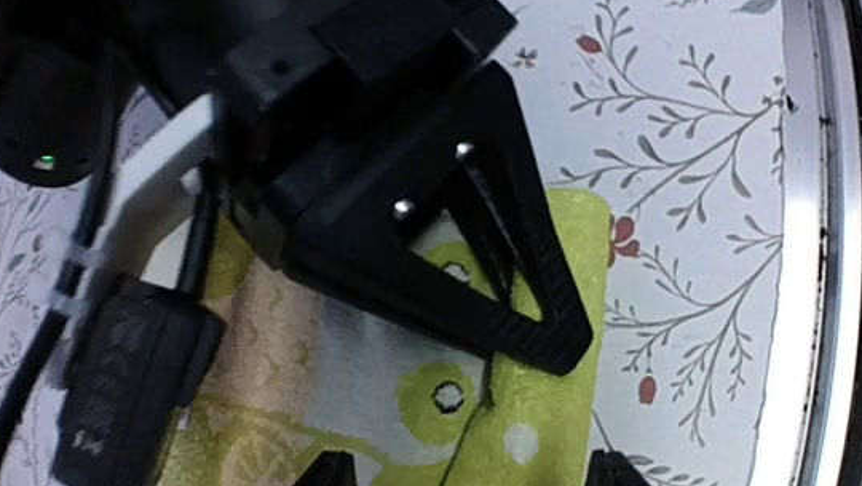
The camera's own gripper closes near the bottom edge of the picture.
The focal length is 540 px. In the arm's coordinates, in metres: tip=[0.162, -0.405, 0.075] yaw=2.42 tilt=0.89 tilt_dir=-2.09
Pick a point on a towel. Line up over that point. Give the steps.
Towel: at (468, 448)
Where the gripper would land: (507, 465)
Gap right in the image: about -0.012 m
Gap up in the image: about 0.004 m
Image right, in the arm's axes = (cos(yaw), sin(yaw)) = (cos(2.42), sin(2.42)) = (-0.751, 0.661)
Image up, in the arm's axes = (-sin(yaw), cos(yaw)) = (-0.661, -0.751)
Move = gap right * image right + gap up * image up = -0.012 * (-0.751, 0.661) + 0.004 * (-0.661, -0.751) = (0.006, -0.011) m
New position = tip + move = (0.162, -0.405) + (0.006, -0.011) = (0.168, -0.416) m
Distance to move = sqrt(0.006^2 + (-0.011)^2) = 0.013 m
Lined up before the move (within 0.02 m)? 0.013 < 0.02, so yes
